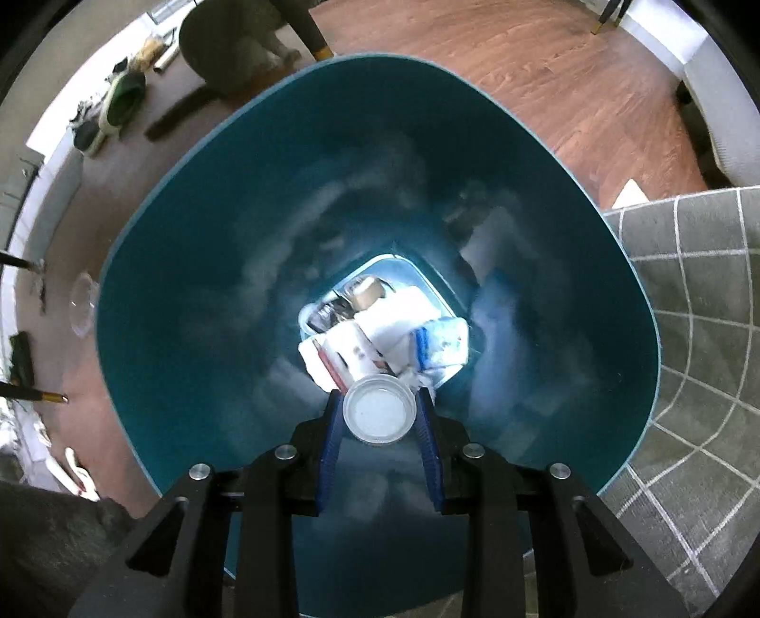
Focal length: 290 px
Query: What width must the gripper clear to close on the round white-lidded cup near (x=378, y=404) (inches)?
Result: 1.2 in.
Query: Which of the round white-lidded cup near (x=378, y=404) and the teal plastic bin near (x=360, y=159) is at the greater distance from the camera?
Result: The teal plastic bin.
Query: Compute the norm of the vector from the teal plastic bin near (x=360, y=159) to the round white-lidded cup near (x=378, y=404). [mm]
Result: 150 mm.
